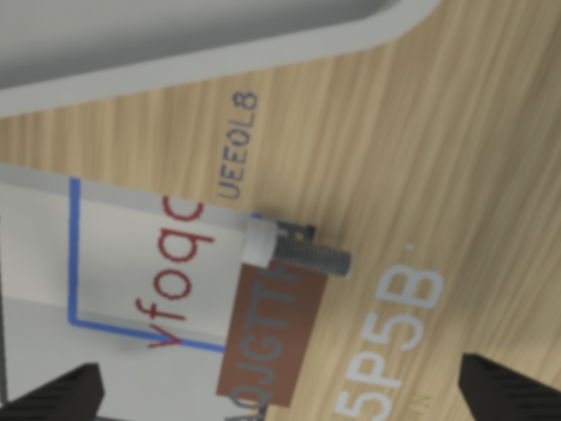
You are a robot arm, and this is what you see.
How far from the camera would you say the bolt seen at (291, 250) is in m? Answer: Depth: 0.114 m.
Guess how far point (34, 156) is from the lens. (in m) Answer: 0.115 m or so.
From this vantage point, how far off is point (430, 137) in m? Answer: Looks like 0.112 m.
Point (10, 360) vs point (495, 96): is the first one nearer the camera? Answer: no
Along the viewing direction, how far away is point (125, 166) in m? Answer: 0.116 m, roughly.
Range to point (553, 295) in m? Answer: 0.128 m, roughly.
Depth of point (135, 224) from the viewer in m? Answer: It's about 0.121 m away.
